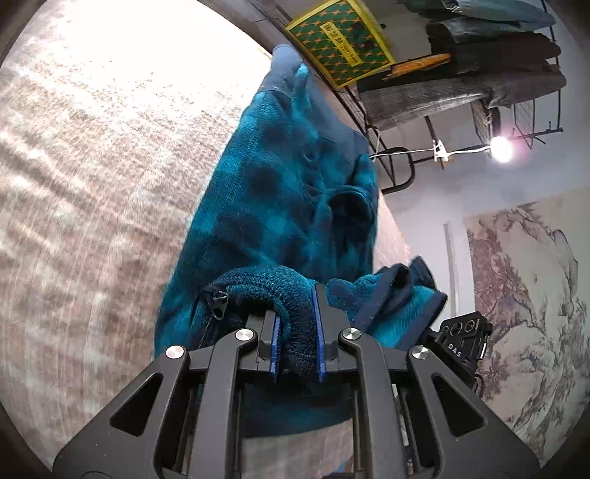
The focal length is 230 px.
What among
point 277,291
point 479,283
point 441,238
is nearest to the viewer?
point 277,291

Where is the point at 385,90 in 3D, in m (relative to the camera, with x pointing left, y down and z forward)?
(-0.356, -0.552, 0.699)

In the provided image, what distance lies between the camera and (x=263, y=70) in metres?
0.28

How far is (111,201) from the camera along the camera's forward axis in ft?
0.40

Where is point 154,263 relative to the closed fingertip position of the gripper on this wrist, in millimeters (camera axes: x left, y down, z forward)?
(101, -13, 11)

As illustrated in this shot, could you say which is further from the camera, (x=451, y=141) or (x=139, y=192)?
(x=451, y=141)

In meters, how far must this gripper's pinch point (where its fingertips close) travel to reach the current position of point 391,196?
1.74

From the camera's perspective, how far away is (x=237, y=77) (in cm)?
23.7

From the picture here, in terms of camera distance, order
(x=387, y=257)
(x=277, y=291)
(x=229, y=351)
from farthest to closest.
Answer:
(x=387, y=257) → (x=277, y=291) → (x=229, y=351)

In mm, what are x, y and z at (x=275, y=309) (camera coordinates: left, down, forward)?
(8, 33, 96)

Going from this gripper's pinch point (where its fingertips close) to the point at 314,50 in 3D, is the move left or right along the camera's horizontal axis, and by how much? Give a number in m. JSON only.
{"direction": "right", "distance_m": 0.076}

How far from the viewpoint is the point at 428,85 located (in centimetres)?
59.1

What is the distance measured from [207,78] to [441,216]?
5.073 ft

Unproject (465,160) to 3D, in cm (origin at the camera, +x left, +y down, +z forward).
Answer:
(-129.3, -55.1, 128.4)

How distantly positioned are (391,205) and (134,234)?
5.704 feet

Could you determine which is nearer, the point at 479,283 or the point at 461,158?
the point at 479,283

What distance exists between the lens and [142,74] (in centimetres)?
14.1

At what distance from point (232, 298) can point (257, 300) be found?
0.042 feet

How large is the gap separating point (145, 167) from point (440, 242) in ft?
4.97

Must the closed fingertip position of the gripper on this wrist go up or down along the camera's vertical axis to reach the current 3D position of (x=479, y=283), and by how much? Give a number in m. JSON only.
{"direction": "down", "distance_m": 0.246}

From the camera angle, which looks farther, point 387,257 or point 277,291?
point 387,257

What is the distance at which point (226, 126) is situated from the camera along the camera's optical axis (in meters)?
0.21

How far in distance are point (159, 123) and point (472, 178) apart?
1.75 m

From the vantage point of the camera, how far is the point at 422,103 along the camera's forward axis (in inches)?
24.73

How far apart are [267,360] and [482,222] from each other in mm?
1539

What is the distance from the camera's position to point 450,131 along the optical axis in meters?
1.20

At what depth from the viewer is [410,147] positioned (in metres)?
1.46
